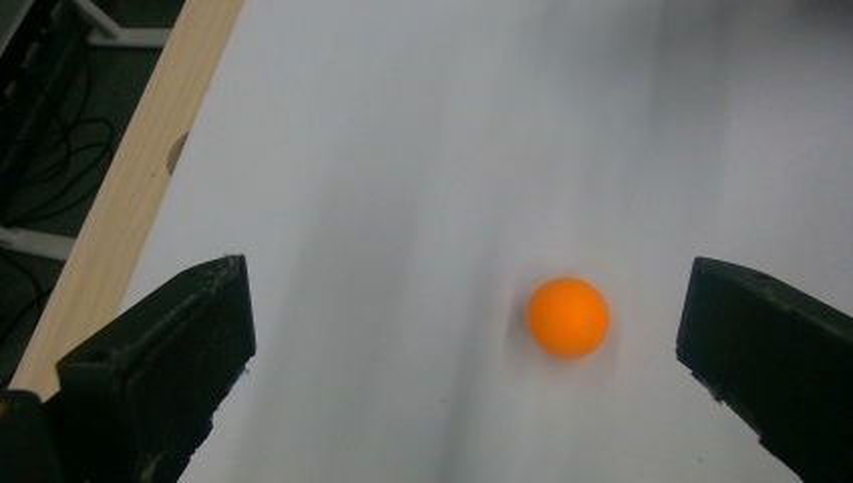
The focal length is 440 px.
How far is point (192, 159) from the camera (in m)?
0.342
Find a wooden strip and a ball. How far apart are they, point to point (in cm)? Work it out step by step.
Wooden strip: pixel (121, 190), depth: about 37.7 cm
Ball: pixel (568, 318), depth: about 20.5 cm
Gap in the image plane: about 34.2 cm
Depth gap = 37.7 - 20.5 = 17.2 cm
Total distance = sqrt(gap in the image plane^2 + depth gap^2) = sqrt(34.2^2 + 17.2^2) = 38.3 cm
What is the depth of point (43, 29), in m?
1.595
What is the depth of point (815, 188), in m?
0.231
